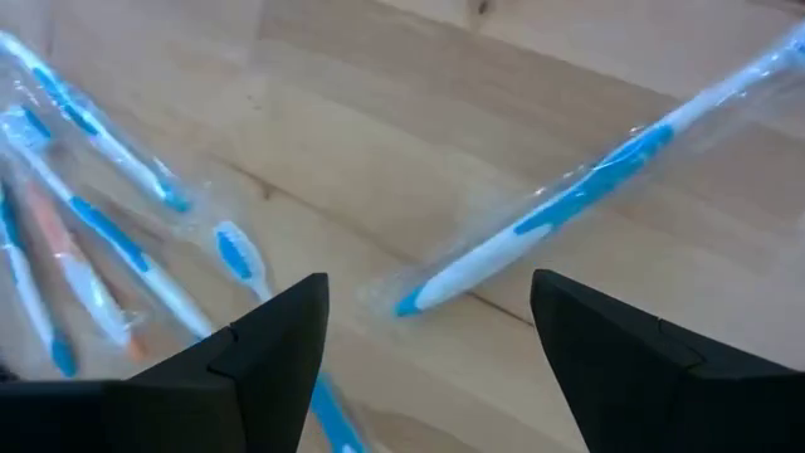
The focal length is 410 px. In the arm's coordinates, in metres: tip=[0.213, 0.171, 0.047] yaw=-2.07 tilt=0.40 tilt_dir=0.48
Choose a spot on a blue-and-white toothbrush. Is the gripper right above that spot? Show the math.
Blue-and-white toothbrush: at (54, 340)
Spot straight below the gripper: (474, 250)
Error right in the image ≈ -0.249 m
Error up in the image ≈ -0.071 m
Image right, in the arm's axes = (cos(yaw), sin(yaw)) = (cos(-2.07), sin(-2.07)) = (-0.479, -0.878)
Image up, in the arm's axes = (-sin(yaw), cos(yaw)) = (0.878, -0.479)
Move = error right × image right + error up × image up = -0.249 × (-0.479, -0.878) + (-0.071) × (0.878, -0.479) = (0.057, 0.253) m
Target = tip + move = (0.213, 0.171) + (0.057, 0.253) = (0.270, 0.424) m
Length of the move = √(0.057² + 0.253²) = 0.259 m
Lined up (within 0.02 m)? 0.259 ≥ 0.02, so no
